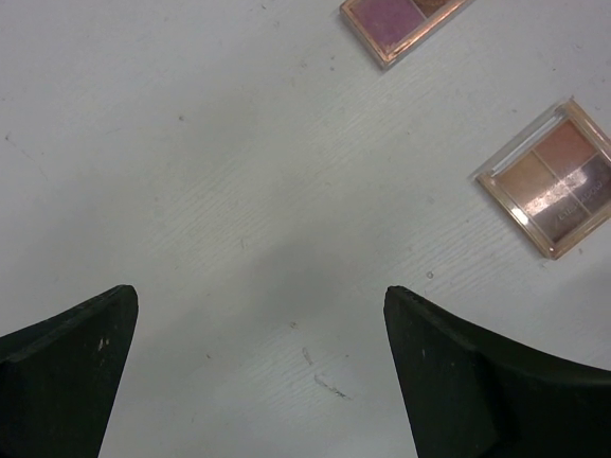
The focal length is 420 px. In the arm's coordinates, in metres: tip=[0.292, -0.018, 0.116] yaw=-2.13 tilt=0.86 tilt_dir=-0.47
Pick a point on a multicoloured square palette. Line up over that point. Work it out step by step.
Multicoloured square palette: pixel (391, 21)
Spot straight below the gripper: (286, 270)
Offset right in the picture ≈ 0.066 m
Offset up in the picture ≈ 0.151 m
Picture right, in the arm's axes = (cos(yaw), sin(yaw)) = (cos(-2.13), sin(-2.13)) = (-0.531, -0.848)
Picture up, in the arm's axes = (-sin(yaw), cos(yaw)) = (0.848, -0.531)
Move = offset right · picture right + offset up · picture up = 0.066 · (-0.531, -0.848) + 0.151 · (0.848, -0.531) = (0.093, -0.136) m
Goal = tip + move = (0.292, -0.018) + (0.093, -0.136) = (0.385, -0.154) m
Length of the move = √(0.093² + (-0.136)²) = 0.165 m
Lined up to begin with (within 0.02 m)? 0.165 ≥ 0.02, so no
